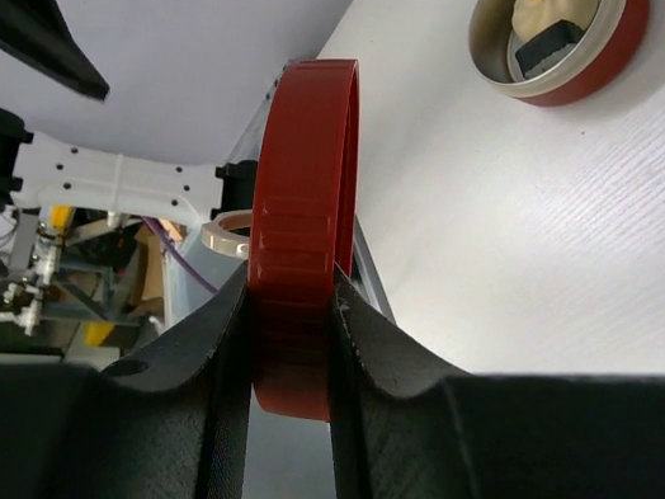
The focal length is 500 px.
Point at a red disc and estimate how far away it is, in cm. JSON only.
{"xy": [309, 156], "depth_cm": 11.6}
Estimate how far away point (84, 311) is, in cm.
406.1
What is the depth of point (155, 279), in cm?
301.6
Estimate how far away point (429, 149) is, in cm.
49.1
